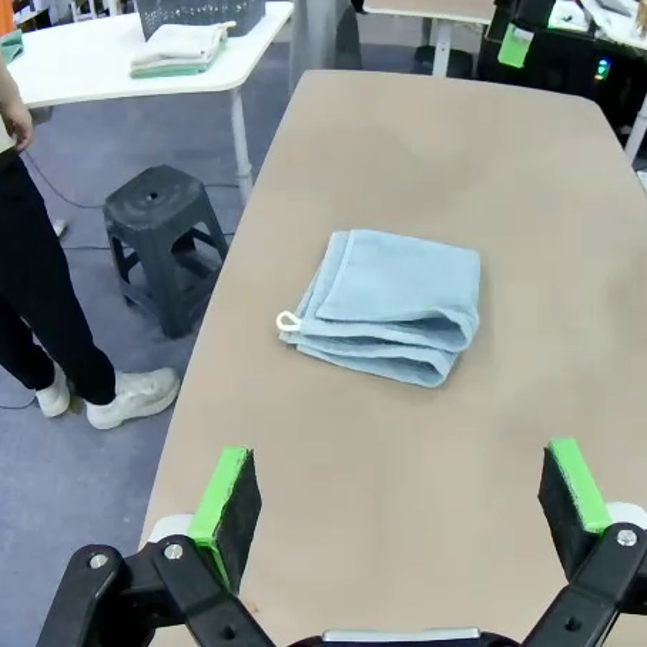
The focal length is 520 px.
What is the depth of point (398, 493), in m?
0.43
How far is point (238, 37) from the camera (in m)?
1.08
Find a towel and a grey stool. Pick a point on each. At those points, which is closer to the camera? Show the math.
Towel: pixel (386, 311), depth ≈ 55.5 cm
Grey stool: pixel (154, 213), depth ≈ 130.0 cm
Depths: 55.5 < 130.0
Closer to the camera: towel
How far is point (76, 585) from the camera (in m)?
0.07
